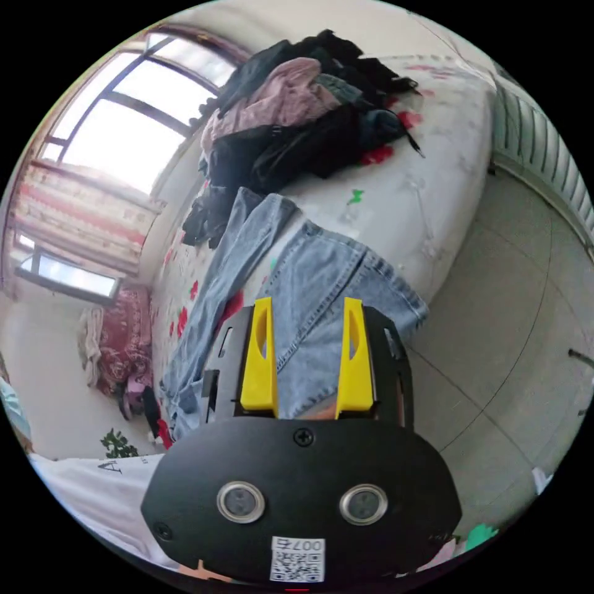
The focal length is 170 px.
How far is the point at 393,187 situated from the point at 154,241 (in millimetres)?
1982

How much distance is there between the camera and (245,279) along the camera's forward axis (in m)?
0.380

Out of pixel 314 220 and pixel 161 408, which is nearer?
pixel 314 220

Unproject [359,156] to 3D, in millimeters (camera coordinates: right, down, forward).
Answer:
(117, -278, 247)

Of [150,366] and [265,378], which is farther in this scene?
[150,366]

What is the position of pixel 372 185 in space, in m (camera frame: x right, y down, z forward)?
(0.126, -0.198, 0.237)

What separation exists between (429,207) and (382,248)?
0.315 ft

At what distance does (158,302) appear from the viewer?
1136 mm

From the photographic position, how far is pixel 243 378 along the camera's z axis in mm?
68

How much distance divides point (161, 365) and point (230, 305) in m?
0.824

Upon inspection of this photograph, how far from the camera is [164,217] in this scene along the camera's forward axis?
4.152 feet

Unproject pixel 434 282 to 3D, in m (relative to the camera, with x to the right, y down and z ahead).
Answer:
(0.171, -0.027, 0.175)

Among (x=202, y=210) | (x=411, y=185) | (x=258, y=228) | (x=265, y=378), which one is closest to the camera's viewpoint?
(x=265, y=378)

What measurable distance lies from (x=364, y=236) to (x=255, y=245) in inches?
9.43

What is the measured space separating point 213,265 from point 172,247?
1159 millimetres

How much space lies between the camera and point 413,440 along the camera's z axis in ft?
0.128

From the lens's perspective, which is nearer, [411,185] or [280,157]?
[411,185]

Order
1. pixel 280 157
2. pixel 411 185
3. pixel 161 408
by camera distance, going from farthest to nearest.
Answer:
pixel 161 408, pixel 280 157, pixel 411 185

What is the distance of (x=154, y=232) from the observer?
4.199ft

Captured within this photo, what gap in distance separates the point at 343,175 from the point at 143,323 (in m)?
1.788

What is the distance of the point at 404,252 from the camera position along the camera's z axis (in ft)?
0.630

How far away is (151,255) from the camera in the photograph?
1381 mm

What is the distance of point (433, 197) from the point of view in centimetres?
17.3
